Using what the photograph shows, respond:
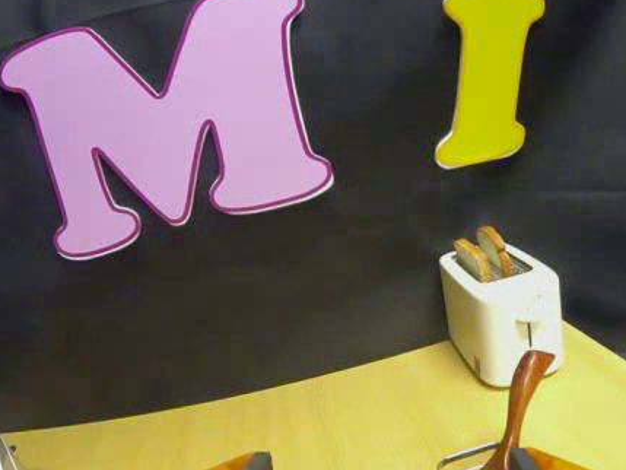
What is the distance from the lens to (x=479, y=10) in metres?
0.536

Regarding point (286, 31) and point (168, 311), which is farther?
point (168, 311)

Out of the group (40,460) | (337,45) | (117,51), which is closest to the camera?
(117,51)

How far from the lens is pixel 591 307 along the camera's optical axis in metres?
0.719

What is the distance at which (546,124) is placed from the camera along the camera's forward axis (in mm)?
640

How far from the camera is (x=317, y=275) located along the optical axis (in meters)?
0.644

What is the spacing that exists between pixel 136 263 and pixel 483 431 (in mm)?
497

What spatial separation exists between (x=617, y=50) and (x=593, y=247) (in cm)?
38.1

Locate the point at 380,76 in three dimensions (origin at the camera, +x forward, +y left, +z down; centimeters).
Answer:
(54.9, -7.8, -22.3)

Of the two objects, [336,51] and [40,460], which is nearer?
[336,51]

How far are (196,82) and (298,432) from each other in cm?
51.7

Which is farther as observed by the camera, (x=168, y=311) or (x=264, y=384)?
(x=264, y=384)

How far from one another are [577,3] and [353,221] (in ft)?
1.702

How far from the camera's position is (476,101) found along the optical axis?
59.9cm

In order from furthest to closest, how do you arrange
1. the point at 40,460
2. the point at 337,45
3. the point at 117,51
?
the point at 40,460 > the point at 337,45 > the point at 117,51

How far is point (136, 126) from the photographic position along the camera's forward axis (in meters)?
0.495

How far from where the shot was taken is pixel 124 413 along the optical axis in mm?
670

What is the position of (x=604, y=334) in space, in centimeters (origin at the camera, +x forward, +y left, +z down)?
(72.9, -53.4, 20.6)

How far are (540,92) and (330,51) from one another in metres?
0.330

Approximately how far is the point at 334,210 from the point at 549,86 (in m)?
0.391

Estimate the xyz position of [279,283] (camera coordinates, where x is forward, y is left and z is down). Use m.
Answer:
(0.635, 0.046, 0.075)

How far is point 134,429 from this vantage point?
2.133 ft

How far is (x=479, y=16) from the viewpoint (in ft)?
1.768
